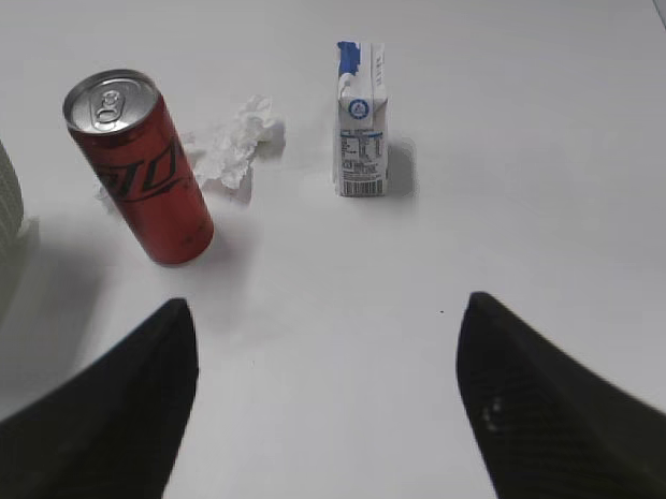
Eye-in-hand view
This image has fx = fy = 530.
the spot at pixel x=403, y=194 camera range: 42.8 cm
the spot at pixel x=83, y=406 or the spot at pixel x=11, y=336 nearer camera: The spot at pixel x=83, y=406
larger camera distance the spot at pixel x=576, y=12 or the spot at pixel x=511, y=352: The spot at pixel x=576, y=12
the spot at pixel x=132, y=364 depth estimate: 9.0 cm
